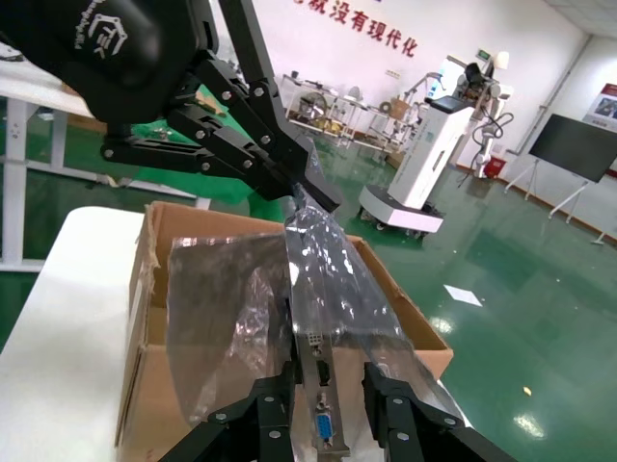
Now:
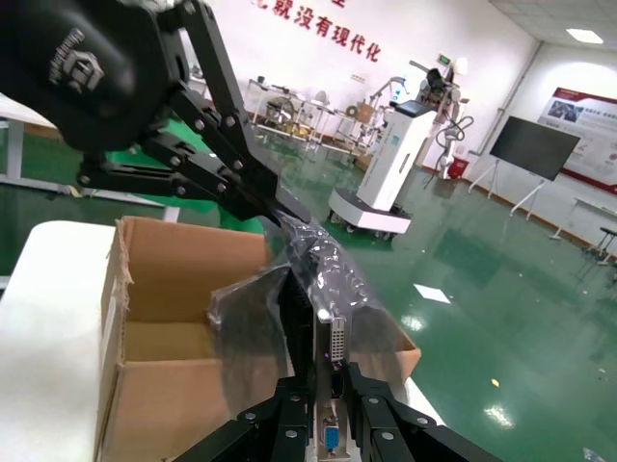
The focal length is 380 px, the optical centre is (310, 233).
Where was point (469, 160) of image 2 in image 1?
[507, 159]
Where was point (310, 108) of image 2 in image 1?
[343, 103]
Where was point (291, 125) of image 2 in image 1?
[323, 121]
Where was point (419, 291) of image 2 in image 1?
[450, 292]
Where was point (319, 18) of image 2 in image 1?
[355, 13]
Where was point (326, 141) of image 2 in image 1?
[358, 137]
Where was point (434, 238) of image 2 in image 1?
[466, 238]
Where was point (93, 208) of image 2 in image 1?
[129, 197]
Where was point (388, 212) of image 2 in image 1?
[419, 210]
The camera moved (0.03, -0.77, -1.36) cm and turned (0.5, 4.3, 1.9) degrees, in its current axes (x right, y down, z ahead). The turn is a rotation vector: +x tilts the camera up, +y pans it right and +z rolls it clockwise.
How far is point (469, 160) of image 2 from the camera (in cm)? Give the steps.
In image 1: (507, 159)
Lens distortion: small
Without the rotation = (507, 159) rotated by (-0.5, -4.3, -1.9) degrees = (469, 159)
Shift in y = 159 - 160 = -1 px, too small to triangulate
Estimated depth: about 680.2 cm
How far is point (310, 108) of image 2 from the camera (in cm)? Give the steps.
In image 1: (343, 103)
Lens distortion: small
Without the rotation = (343, 103) rotated by (-0.5, -4.3, -1.9) degrees = (310, 107)
Shift in y = 107 - 108 = -1 px, too small to triangulate
Estimated depth: about 586.5 cm
